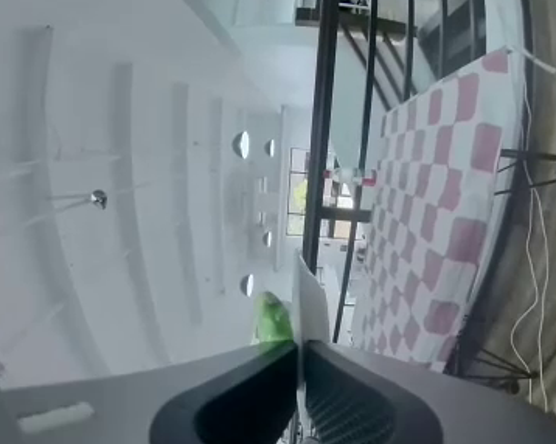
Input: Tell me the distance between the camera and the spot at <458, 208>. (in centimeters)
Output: Maybe 37.0 centimeters.
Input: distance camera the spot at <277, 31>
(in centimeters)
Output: It's roughly 307.4 centimeters from the lens.
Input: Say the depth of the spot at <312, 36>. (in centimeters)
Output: Roughly 300.4 centimeters.
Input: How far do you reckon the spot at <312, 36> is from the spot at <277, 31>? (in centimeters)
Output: My estimate is 55.0 centimeters.
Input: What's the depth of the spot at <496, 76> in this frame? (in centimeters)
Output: Maybe 27.3 centimeters.
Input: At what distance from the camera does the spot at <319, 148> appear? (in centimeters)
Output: It's 102.7 centimeters away.
